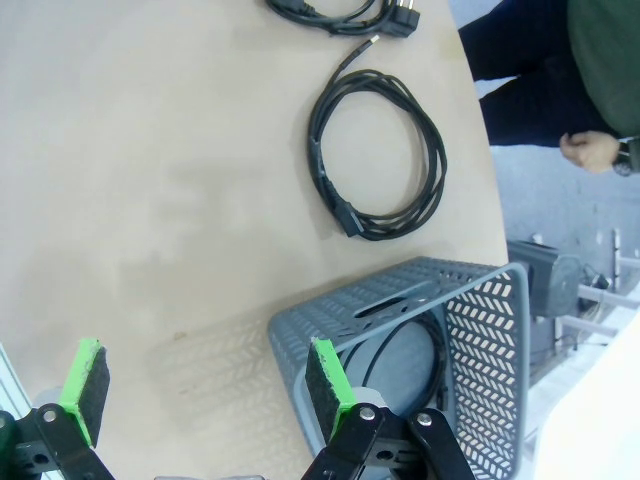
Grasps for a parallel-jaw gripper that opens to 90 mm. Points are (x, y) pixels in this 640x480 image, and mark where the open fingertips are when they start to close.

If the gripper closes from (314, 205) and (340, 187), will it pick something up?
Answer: Yes

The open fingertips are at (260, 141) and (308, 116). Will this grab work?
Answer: No

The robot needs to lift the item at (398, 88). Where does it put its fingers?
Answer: [[411, 157], [447, 145]]

